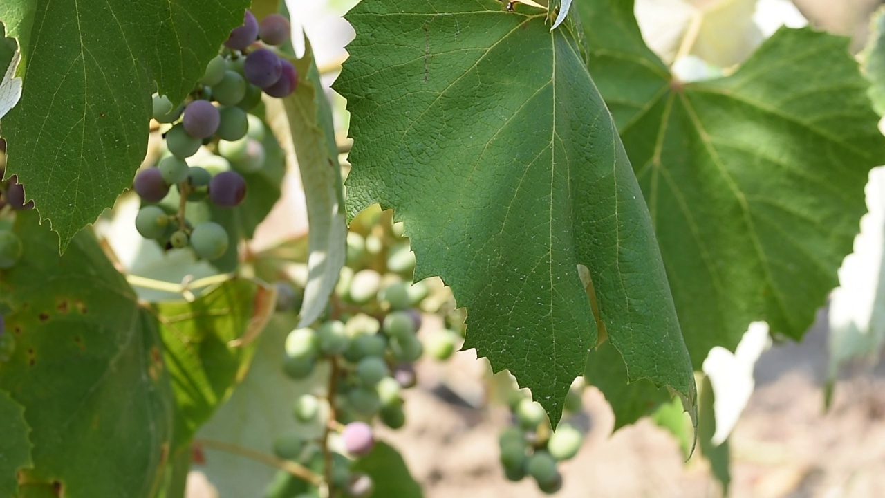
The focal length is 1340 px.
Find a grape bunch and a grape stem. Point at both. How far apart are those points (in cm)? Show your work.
Grape bunch: pixel (363, 353), depth: about 61.3 cm
Grape stem: pixel (263, 459), depth: about 63.9 cm
Gap across the image: about 7.2 cm
Depth gap = 63.9 - 61.3 = 2.6 cm
Straight-line distance = sqrt(gap across the image^2 + depth gap^2) = sqrt(7.2^2 + 2.6^2) = 7.7 cm
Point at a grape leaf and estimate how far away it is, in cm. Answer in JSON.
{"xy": [316, 179], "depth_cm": 48.9}
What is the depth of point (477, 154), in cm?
43.1
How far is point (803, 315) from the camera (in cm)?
57.3
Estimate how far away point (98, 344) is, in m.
0.511
